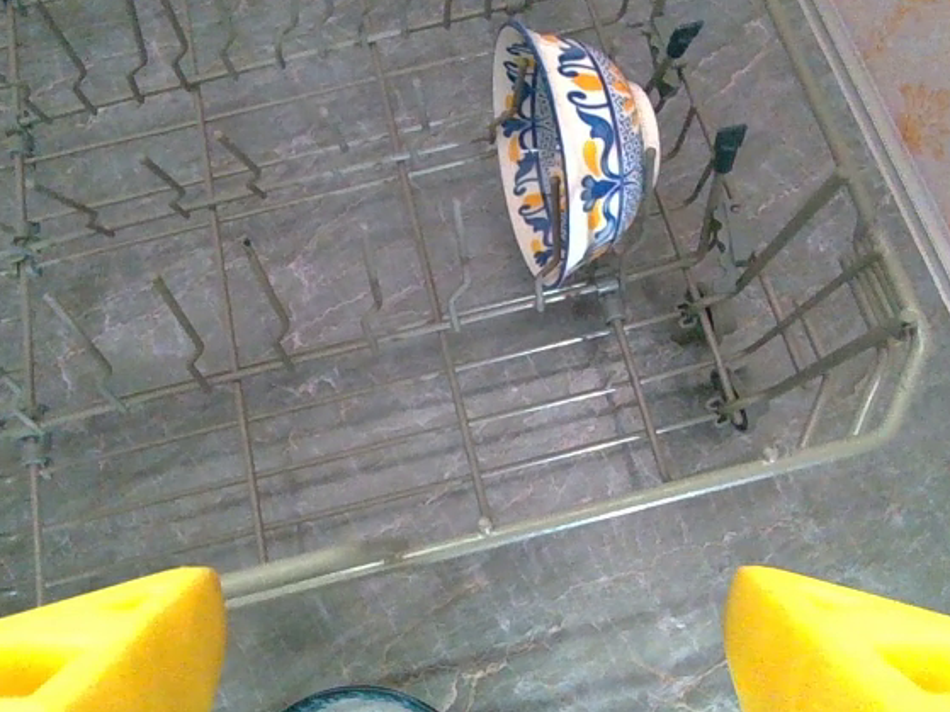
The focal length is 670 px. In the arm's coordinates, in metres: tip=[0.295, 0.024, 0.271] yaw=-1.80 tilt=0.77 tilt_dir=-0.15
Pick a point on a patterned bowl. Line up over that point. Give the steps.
Patterned bowl: at (580, 126)
Going straight down, the gripper lands at: (512, 576)
Error right in the picture ≈ 0.032 m
Error up in the picture ≈ 0.167 m
Picture right, in the arm's axes = (cos(yaw), sin(yaw)) = (cos(-1.80), sin(-1.80)) = (-0.227, -0.974)
Picture up, in the arm's axes = (-sin(yaw), cos(yaw)) = (0.974, -0.227)
Move = error right · picture right + error up · picture up = 0.032 · (-0.227, -0.974) + 0.167 · (0.974, -0.227) = (0.155, -0.069) m
Goal = tip + move = (0.295, 0.024) + (0.155, -0.069) = (0.450, -0.045) m
Distance to move = √(0.155² + (-0.069)²) = 0.170 m
Lined up to begin with (within 0.02 m)? 0.170 ≥ 0.02, so no
